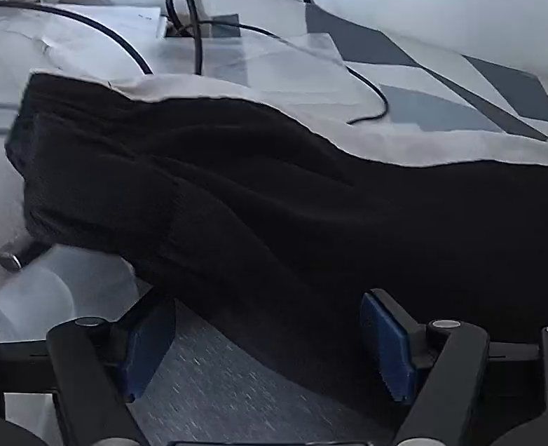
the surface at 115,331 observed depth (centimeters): 10.5
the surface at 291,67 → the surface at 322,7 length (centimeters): 12.9
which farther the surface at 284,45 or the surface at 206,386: surface at 284,45
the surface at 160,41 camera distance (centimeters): 35.1
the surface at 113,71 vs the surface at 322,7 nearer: surface at 113,71
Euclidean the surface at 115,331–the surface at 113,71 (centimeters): 24.3
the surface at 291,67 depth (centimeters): 36.3
